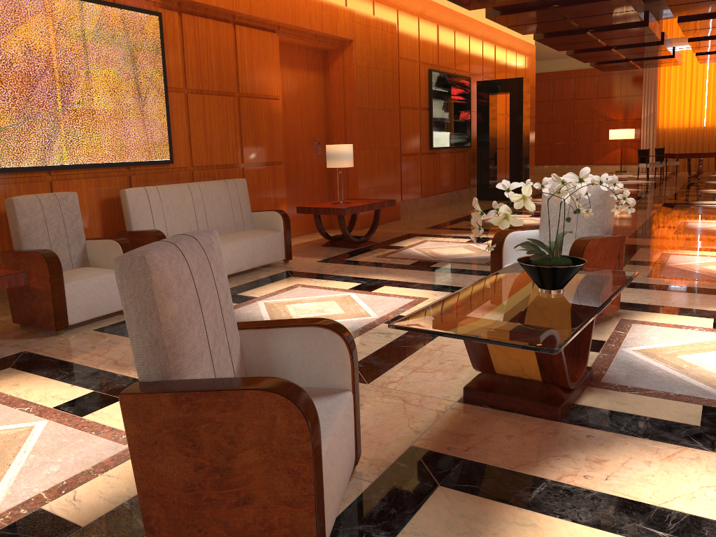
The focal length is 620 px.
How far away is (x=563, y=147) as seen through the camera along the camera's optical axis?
23399 mm

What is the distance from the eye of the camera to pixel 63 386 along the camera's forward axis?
11.1ft

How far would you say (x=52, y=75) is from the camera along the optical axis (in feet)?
16.7

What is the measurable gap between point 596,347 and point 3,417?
3.26m

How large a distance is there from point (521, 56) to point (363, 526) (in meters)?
15.8

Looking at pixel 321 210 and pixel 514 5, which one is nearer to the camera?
pixel 321 210

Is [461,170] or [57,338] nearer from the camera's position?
[57,338]

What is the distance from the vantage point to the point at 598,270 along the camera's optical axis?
356cm

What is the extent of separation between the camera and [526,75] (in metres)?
16.5

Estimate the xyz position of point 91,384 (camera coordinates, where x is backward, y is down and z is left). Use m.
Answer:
(-3.41, 0.77, 1.47)

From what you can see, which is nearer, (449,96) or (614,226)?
(614,226)

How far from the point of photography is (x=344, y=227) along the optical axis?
7.45 meters

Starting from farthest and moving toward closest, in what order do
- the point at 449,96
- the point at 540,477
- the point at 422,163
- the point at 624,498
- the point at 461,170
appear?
the point at 461,170 > the point at 449,96 > the point at 422,163 > the point at 540,477 > the point at 624,498

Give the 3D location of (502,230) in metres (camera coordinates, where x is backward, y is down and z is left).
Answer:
(-4.57, -0.10, -1.06)

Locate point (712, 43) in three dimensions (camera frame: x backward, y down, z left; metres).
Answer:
(-14.05, -4.55, -8.03)

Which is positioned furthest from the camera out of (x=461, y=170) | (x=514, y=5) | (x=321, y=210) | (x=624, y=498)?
(x=461, y=170)

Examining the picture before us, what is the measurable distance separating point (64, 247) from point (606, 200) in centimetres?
403

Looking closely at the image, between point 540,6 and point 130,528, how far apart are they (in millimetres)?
9806

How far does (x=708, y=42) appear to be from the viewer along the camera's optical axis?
1392cm

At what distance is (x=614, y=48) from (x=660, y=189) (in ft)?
11.5

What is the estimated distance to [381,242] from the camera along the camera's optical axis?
7.99 meters

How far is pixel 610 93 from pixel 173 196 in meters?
20.2

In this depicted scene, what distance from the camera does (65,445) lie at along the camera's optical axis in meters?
2.70
